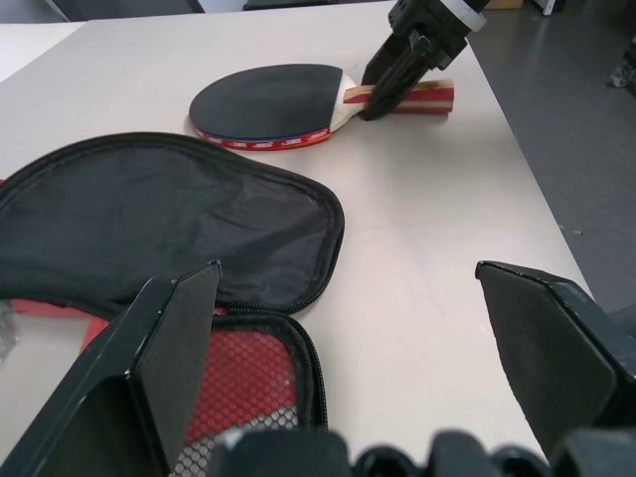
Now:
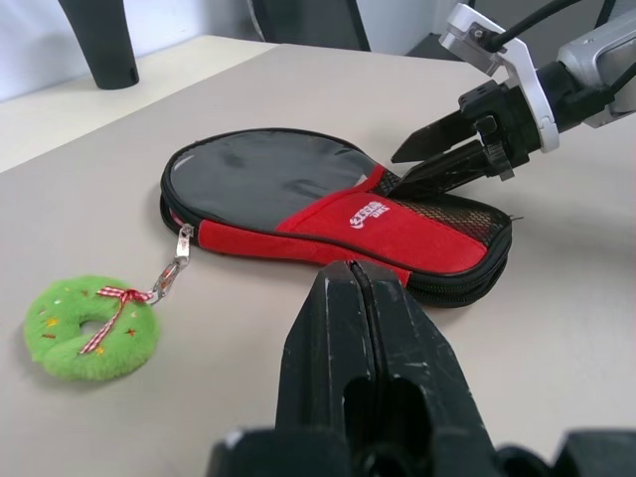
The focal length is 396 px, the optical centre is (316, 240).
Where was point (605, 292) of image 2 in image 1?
[439, 227]
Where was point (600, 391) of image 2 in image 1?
[441, 329]
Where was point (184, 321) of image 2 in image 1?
[18, 401]
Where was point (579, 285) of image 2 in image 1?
[417, 227]
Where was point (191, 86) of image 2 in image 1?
out of view
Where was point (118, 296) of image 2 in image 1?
out of view
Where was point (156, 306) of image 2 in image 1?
out of view
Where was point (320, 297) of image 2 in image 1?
on the gripper
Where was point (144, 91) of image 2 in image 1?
out of view
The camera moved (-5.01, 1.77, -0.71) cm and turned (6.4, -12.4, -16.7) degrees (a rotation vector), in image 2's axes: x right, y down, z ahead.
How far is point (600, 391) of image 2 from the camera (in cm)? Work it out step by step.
Match in image 1: (441, 329)
Lens distortion: small
Corrected for the turn = (441, 329) rotated by (-6.4, 12.4, 16.7) degrees = (506, 438)
Shift in x = 506 - 600 = -94 px
Pixels from centre = 506 - 316 = 190 px
Depth = (focal length * move right - pixels from centre * move ahead) / shift = (396 * (-5.01) - 190 * (-0.71)) / (-94) = (-1983.96 - (-134.9)) / (-94) = -1849.06 / (-94) = 19.7 cm
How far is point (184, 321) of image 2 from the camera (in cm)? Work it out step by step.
Match in image 1: (18, 401)
Lens distortion: small
Corrected for the turn = (18, 401) rotated by (-6.4, 12.4, 16.7) degrees = (92, 355)
Shift in x = 92 - 184 = -92 px
Pixels from centre = 92 - 316 = -224 px
Depth = (focal length * move right - pixels from centre * move ahead) / shift = (396 * (-5.01) - (-224) * (-0.71)) / (-92) = (-1983.96 - 159.04) / (-92) = -2143 / (-92) = 23.3 cm
